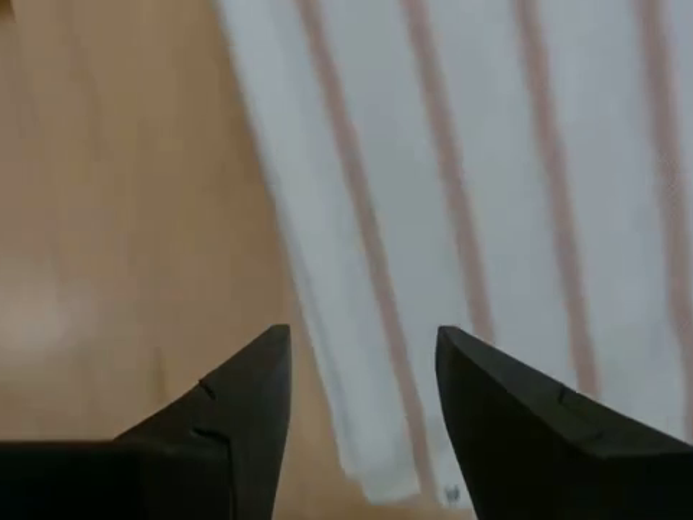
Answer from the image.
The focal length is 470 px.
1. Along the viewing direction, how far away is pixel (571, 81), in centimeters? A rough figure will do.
15
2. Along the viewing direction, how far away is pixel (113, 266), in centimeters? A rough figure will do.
20
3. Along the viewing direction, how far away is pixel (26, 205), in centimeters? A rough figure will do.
19
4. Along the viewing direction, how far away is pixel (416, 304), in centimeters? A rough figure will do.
18
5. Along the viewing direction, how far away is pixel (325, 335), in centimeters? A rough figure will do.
19
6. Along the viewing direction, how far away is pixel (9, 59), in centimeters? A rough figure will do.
18
